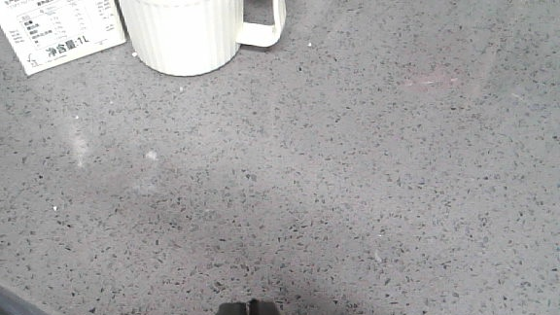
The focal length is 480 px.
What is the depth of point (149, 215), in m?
0.262
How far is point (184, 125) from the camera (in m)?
0.294
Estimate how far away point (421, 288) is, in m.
0.237
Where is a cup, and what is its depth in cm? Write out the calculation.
Location: (183, 38)
Opposite edges: (130, 37), (279, 37)
Span in pixels = 279 - 130 = 149 px
Real span: about 9.5 cm
Depth = focal length * real span / span in pixels = 480 * 9.5 / 149 = 30.6 cm
